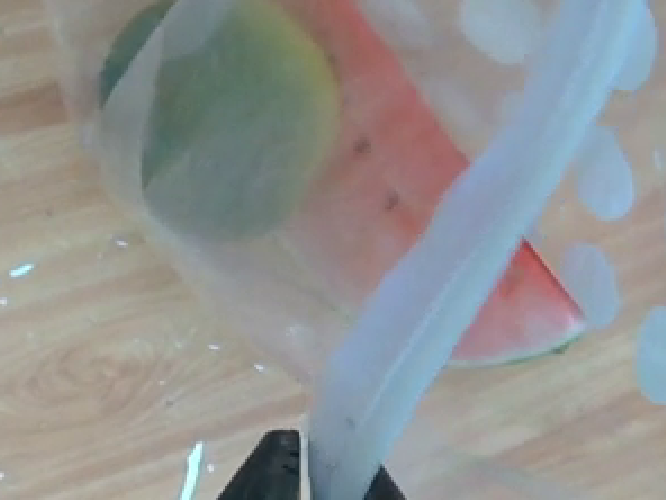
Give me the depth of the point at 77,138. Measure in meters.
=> ~0.329 m
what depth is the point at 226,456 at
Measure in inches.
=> ~14.0 in
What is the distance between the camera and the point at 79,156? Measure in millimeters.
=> ~330 mm
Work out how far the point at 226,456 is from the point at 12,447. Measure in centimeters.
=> ~8.4 cm
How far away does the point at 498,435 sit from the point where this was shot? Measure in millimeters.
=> ~402 mm
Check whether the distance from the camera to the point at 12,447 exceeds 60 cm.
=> no
